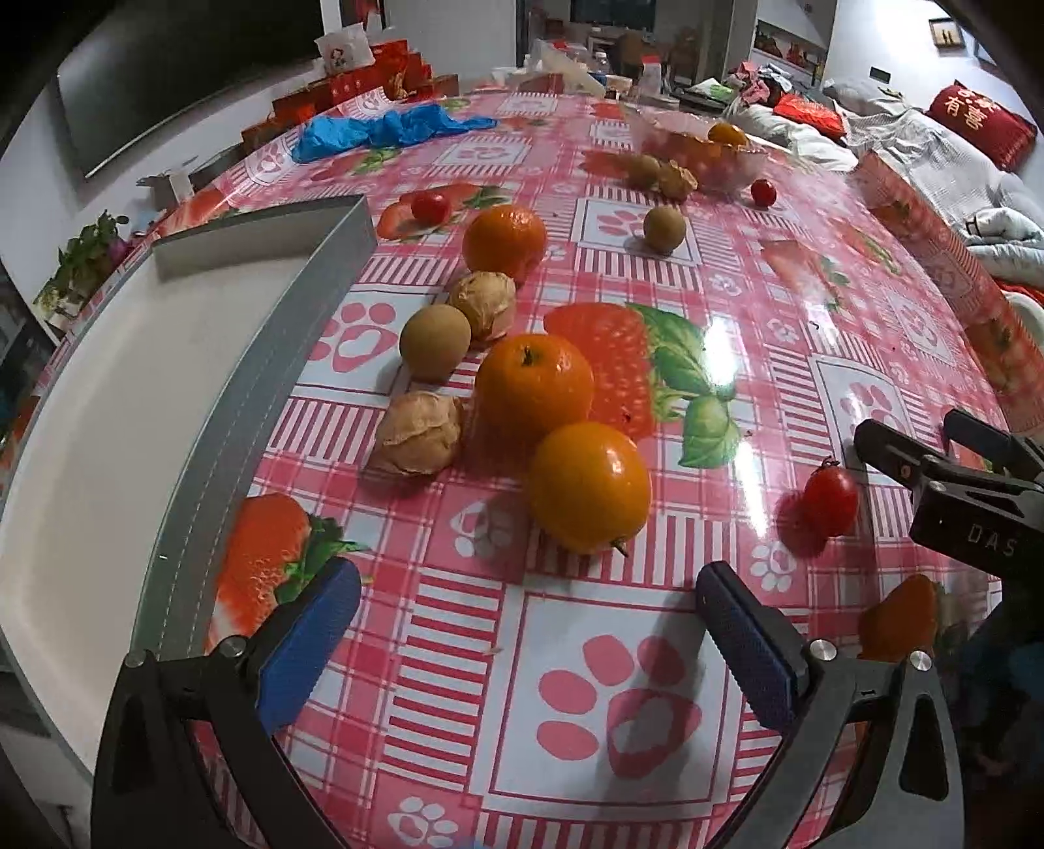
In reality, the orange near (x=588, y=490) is 1.2 inches wide.
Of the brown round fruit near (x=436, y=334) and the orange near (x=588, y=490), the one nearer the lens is the orange.
